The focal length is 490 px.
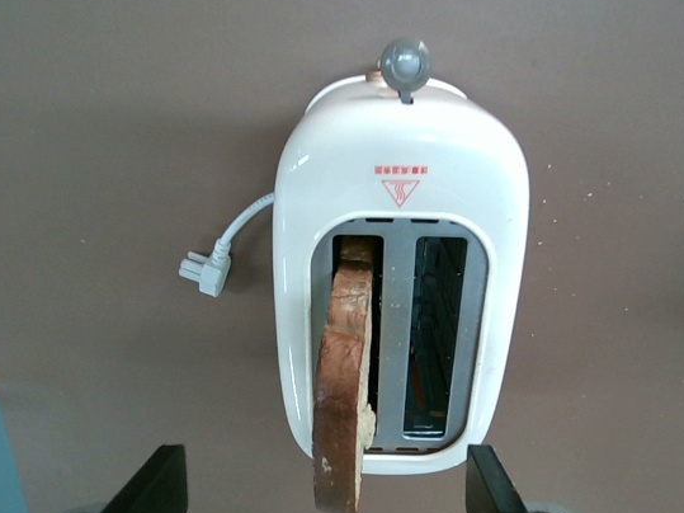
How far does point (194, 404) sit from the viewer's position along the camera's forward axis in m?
0.49

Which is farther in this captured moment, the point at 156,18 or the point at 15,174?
the point at 15,174

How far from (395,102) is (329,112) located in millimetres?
31

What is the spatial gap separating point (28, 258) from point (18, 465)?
0.841 ft

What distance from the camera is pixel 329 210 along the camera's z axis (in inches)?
9.17

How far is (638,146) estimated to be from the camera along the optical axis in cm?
37.4

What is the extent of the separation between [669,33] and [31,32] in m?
0.46

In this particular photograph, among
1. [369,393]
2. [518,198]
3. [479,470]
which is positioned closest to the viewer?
[479,470]

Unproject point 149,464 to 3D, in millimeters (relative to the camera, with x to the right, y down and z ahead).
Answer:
(-53, 57, 134)

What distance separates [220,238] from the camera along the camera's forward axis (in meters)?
0.41

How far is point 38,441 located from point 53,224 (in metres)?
0.25

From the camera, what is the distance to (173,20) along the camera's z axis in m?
0.35

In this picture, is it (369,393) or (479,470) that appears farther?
(369,393)

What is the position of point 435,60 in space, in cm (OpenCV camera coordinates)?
(6.8, -14.2, 35.6)

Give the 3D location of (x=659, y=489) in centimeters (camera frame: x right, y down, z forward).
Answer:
(34.5, 25.4, 51.2)

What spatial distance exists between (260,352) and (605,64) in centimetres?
36.9

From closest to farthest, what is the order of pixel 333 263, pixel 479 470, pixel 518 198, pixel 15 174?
pixel 479 470 < pixel 518 198 < pixel 333 263 < pixel 15 174

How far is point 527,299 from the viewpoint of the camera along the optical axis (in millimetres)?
429

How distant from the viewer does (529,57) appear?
13.89 inches

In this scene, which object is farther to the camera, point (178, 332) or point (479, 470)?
point (178, 332)

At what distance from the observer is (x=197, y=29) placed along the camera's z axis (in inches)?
14.00

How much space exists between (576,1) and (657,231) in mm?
196

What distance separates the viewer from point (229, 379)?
1.555ft
